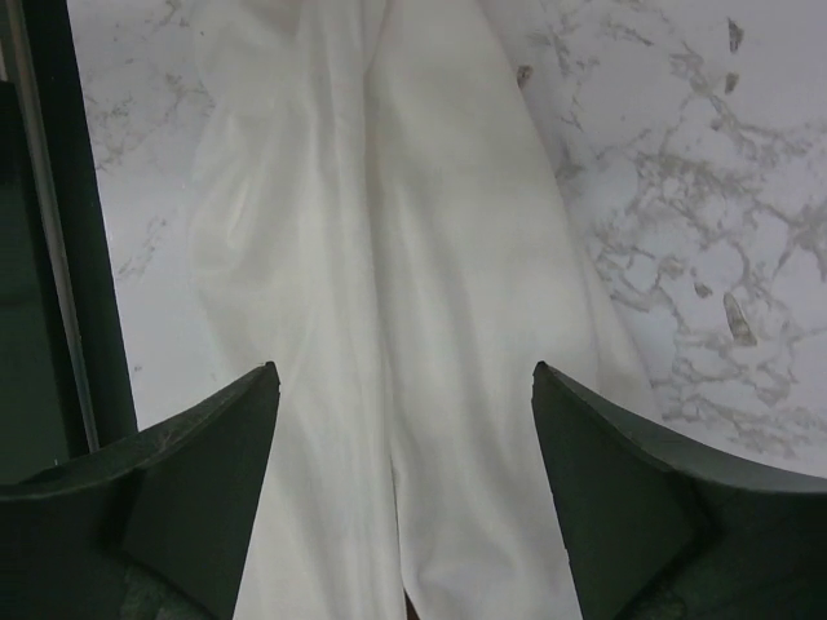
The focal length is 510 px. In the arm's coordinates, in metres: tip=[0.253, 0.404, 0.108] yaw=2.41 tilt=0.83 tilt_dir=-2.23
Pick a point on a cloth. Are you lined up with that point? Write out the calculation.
Cloth: pixel (383, 246)
Going straight down, the gripper lands at: (420, 347)
Error right in the image ≈ -0.018 m
Error up in the image ≈ 0.048 m
Image right, in the arm's axes = (cos(yaw), sin(yaw)) = (cos(2.41), sin(2.41)) = (-0.744, 0.668)
Image up, in the arm's axes = (-sin(yaw), cos(yaw)) = (-0.668, -0.744)
Move = error right * image right + error up * image up = -0.018 * (-0.744, 0.668) + 0.048 * (-0.668, -0.744) = (-0.019, -0.048) m
Target = tip + move = (0.253, 0.404) + (-0.019, -0.048) = (0.234, 0.356) m
Length of the move = sqrt((-0.019)^2 + (-0.048)^2) = 0.052 m
Lined up (within 0.02 m)? 0.052 >= 0.02, so no
